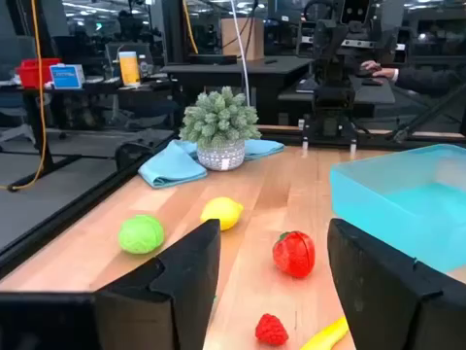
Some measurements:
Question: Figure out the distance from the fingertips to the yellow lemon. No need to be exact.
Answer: 0.30 m

